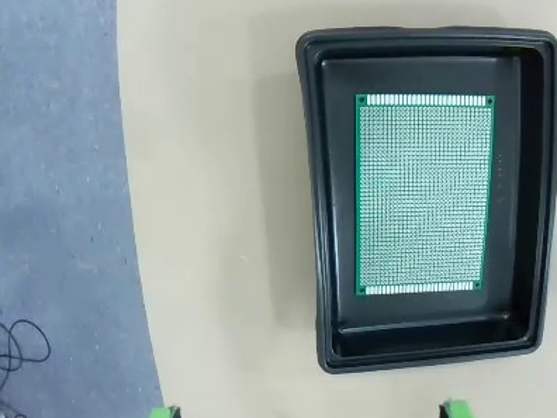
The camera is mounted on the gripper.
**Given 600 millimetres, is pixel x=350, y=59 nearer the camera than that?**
Yes

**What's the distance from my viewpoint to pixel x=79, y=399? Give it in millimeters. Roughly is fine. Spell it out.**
One thousand three hundred ninety-one millimetres

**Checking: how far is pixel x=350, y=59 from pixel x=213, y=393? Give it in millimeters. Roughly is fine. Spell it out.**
Two hundred thirty-two millimetres

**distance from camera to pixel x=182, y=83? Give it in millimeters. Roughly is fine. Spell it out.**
Two hundred seventy-five millimetres

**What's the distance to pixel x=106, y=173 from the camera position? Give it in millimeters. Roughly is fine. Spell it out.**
One thousand one hundred ninety-six millimetres

